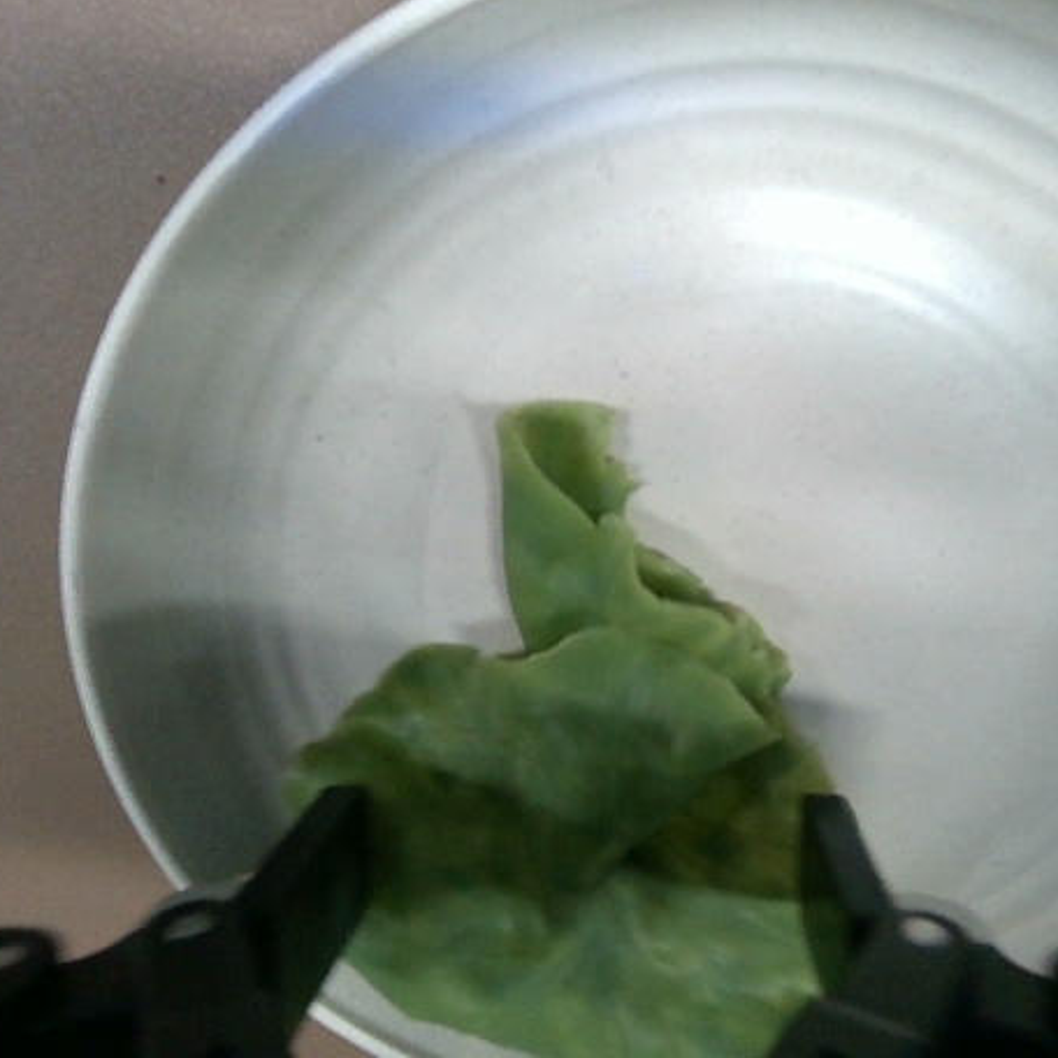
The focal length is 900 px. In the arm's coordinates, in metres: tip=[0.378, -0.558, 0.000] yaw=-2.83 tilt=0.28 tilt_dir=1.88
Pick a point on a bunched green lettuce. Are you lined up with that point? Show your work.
Bunched green lettuce: at (585, 757)
Going straight down, the gripper lands at: (584, 851)
Error right in the picture ≈ 0.002 m
Error up in the picture ≈ 0.033 m
Picture right, in the arm's axes = (cos(yaw), sin(yaw)) = (cos(-2.83), sin(-2.83)) = (-0.952, -0.307)
Picture up, in the arm's axes = (-sin(yaw), cos(yaw)) = (0.307, -0.952)
Move = error right * picture right + error up * picture up = 0.002 * (-0.952, -0.307) + 0.033 * (0.307, -0.952) = (0.008, -0.032) m
New position = tip + move = (0.378, -0.558) + (0.008, -0.032) = (0.386, -0.590) m
Distance to move = sqrt(0.008^2 + (-0.032)^2) = 0.033 m
Lined up (within 0.02 m)? 0.033 >= 0.02, so no
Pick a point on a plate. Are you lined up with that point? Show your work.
Plate: at (933, 409)
Going straight down, the gripper lands at: (584, 851)
Error right in the picture ≈ 0.056 m
Error up in the picture ≈ 0.082 m
Picture right, in the arm's axes = (cos(yaw), sin(yaw)) = (cos(-2.83), sin(-2.83)) = (-0.952, -0.307)
Picture up, in the arm's axes = (-sin(yaw), cos(yaw)) = (0.307, -0.952)
Move = error right * picture right + error up * picture up = 0.056 * (-0.952, -0.307) + 0.082 * (0.307, -0.952) = (-0.028, -0.095) m
New position = tip + move = (0.378, -0.558) + (-0.028, -0.095) = (0.350, -0.653) m
Distance to move = sqrt((-0.028)^2 + (-0.095)^2) = 0.099 m
Lined up (within 0.02 m)? 0.099 >= 0.02, so no
